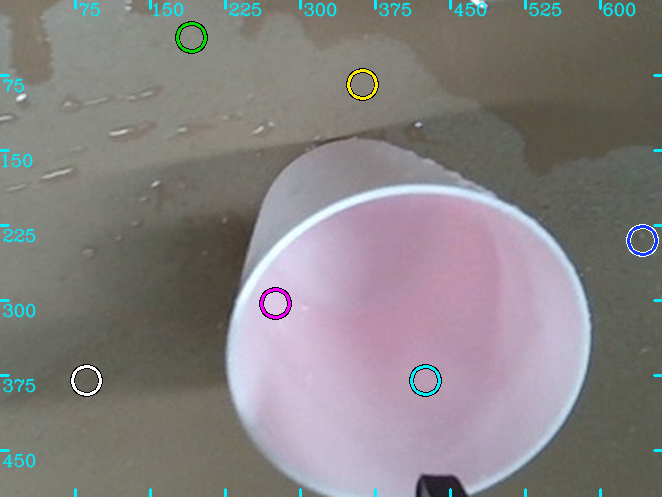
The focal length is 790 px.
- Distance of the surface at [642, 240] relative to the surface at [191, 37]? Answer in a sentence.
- My estimate is 15 cm.
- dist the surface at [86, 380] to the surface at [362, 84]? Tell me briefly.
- Best guess: 13 cm.
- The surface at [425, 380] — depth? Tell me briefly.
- 22 cm from the camera.
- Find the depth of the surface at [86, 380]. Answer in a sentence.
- It's roughly 26 cm from the lens.
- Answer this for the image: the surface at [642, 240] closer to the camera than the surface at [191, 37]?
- no
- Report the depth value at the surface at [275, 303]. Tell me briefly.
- Approximately 23 cm.
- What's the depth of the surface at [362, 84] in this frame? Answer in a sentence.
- It's about 23 cm away.
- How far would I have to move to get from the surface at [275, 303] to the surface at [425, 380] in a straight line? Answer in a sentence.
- My estimate is 5 cm.
